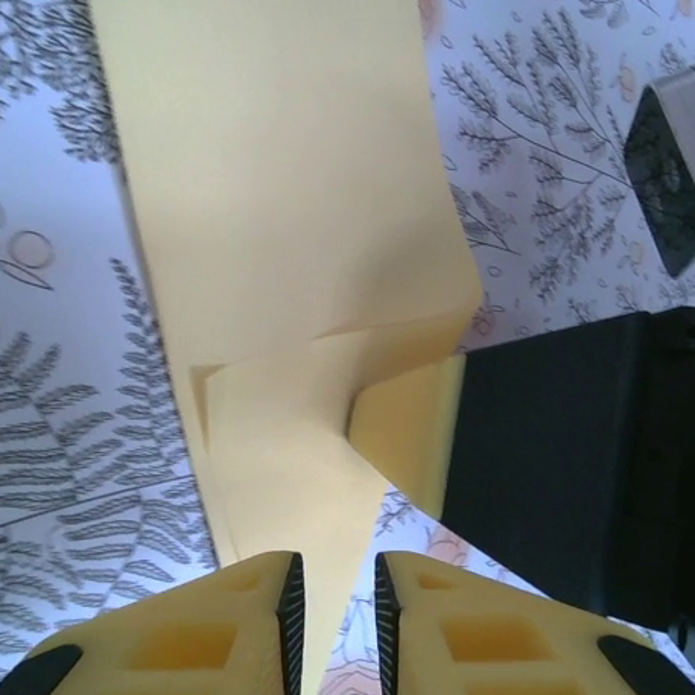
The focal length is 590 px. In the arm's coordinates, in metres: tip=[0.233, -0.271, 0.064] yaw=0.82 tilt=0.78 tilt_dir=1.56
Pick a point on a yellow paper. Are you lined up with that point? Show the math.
Yellow paper: at (312, 268)
Where the gripper would land if lowered vertically: (209, 520)
Error right in the picture ≈ 0.027 m
Error up in the picture ≈ 0.059 m
Picture right, in the arm's axes = (cos(yaw), sin(yaw)) = (cos(0.82), sin(0.82)) = (0.682, 0.731)
Picture up, in the arm's axes = (-sin(yaw), cos(yaw)) = (-0.731, 0.682)
Move = error right × picture right + error up × picture up = 0.027 × (0.682, 0.731) + 0.059 × (-0.731, 0.682) = (-0.025, 0.060) m
New position = tip + move = (0.233, -0.271) + (-0.025, 0.060) = (0.208, -0.211) m
Length of the move = √((-0.025)² + 0.060²) = 0.065 m
Lined up (within 0.02 m)? 0.065 ≥ 0.02, so no
